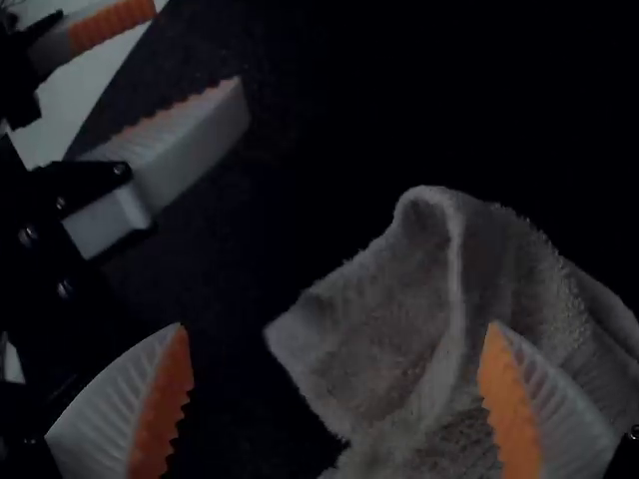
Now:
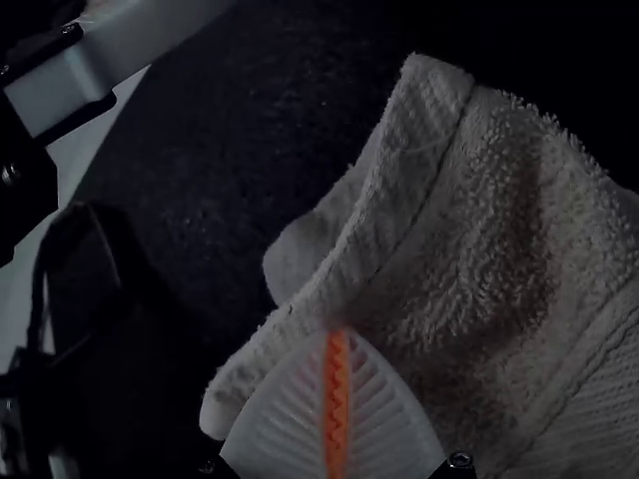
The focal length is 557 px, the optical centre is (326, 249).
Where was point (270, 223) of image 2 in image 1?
[242, 264]
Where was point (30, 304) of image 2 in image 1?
out of view
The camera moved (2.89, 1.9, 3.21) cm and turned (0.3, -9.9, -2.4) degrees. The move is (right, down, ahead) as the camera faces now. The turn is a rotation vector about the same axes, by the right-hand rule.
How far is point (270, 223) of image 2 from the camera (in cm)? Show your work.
Same point in image 1: (242, 264)
Lens distortion: small
Corrected for the turn = (242, 264) rotated by (-0.3, 9.9, 2.4) degrees = (338, 265)
Disparity in x = 338 - 270 = 68 px
Pixels from centre = 338 - 326 = 12 px
Depth = (focal length · move right - pixels from centre · move ahead) / disparity = (557 · 2.89 - 12 · 3.21) / 68 = (1609.73 - 38.52) / 68 = 1571.21 / 68 = 23.1 cm
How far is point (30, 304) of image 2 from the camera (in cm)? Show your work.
Same point in image 1: out of view, so can't triangulate
Estimated depth ≈ 46.6 cm
